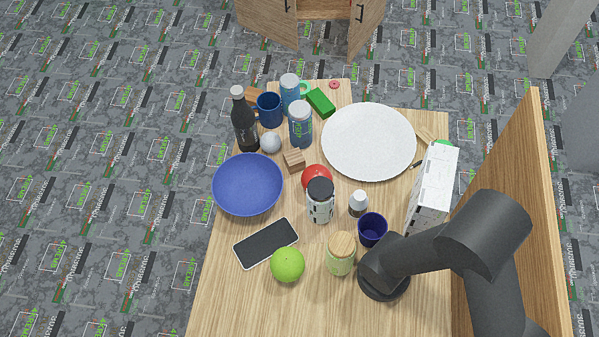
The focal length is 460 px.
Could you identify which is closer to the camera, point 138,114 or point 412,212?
point 412,212

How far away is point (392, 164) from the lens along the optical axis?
1191mm

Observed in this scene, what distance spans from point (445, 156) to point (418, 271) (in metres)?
0.278

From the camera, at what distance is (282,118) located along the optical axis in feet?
4.170

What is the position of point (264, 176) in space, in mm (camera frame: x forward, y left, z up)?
(1184, 91, -22)

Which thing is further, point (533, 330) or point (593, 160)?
point (593, 160)

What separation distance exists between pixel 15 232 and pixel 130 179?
527 mm

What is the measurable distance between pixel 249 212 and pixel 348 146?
1.052 feet

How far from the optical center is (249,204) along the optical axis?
3.781 feet

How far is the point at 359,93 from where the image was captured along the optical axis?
233.1 centimetres

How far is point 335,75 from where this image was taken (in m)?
2.398

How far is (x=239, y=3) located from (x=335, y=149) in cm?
154.4

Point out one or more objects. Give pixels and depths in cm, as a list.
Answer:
- block (320, 103): 127.3 cm
- plate (368, 142): 123.4 cm
- jar (300, 124): 112.7 cm

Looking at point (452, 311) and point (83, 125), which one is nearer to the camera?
point (452, 311)

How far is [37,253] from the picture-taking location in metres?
1.960

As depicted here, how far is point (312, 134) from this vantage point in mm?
1221

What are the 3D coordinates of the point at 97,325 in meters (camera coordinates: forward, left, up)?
(1.803, 0.793, -0.617)

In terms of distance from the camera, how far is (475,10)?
2.600 m
